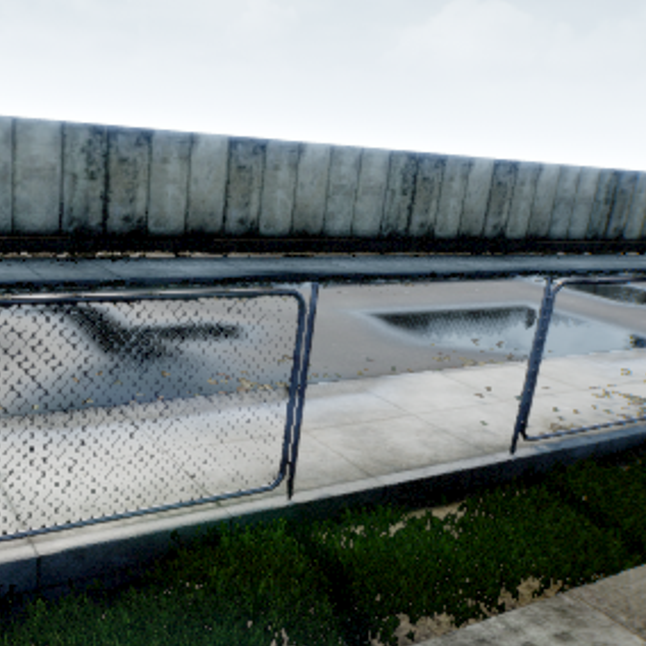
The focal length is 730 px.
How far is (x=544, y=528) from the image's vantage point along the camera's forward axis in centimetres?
763

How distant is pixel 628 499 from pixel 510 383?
3814 millimetres

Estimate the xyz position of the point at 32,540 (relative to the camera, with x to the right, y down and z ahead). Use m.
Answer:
(-2.50, 1.87, 5.89)

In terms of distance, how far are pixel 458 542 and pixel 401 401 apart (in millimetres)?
3651

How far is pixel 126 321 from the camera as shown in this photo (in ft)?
45.2

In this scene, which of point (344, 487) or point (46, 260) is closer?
point (344, 487)

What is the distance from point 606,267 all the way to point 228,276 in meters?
15.9

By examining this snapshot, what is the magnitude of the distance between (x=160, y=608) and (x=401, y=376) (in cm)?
710

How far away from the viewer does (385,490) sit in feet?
26.3

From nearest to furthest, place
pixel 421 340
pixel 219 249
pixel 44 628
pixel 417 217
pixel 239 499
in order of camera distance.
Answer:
pixel 44 628 → pixel 239 499 → pixel 421 340 → pixel 219 249 → pixel 417 217

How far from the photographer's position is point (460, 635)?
5.67 metres

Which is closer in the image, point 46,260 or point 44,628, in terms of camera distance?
point 44,628

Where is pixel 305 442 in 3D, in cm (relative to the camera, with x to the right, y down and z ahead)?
(-26, 145, 882)

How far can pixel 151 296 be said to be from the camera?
582cm

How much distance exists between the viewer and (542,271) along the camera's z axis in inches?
1021

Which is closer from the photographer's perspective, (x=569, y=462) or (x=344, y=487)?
(x=344, y=487)

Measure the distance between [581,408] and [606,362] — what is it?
3261 mm

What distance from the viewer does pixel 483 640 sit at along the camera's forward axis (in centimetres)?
567

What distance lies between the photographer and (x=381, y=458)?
868cm

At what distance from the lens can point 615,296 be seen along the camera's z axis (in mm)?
23339

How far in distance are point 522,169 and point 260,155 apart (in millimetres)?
11420

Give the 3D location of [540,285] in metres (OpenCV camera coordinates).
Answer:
(6.50, -1.12, 23.88)

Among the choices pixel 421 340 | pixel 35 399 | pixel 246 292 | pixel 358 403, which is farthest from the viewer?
pixel 421 340
